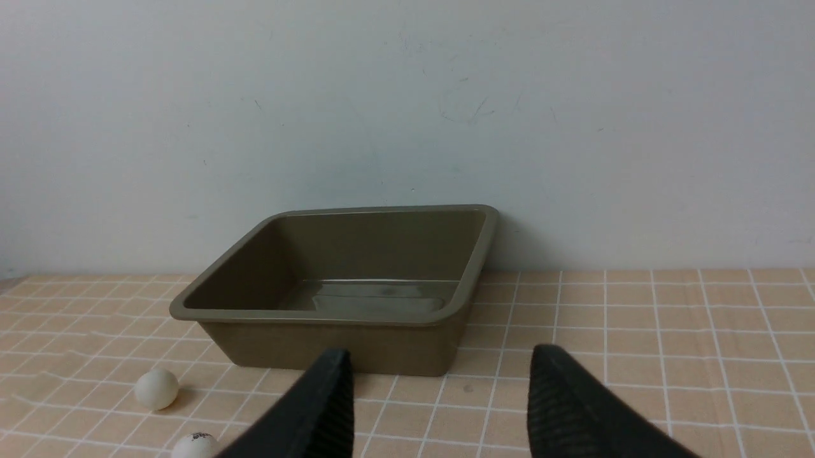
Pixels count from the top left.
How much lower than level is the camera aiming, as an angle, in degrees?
24
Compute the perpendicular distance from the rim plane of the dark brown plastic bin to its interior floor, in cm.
8.6
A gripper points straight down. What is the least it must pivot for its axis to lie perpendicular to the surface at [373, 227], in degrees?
86
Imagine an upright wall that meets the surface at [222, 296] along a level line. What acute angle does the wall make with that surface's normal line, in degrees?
76
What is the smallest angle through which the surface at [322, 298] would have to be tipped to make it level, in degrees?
3
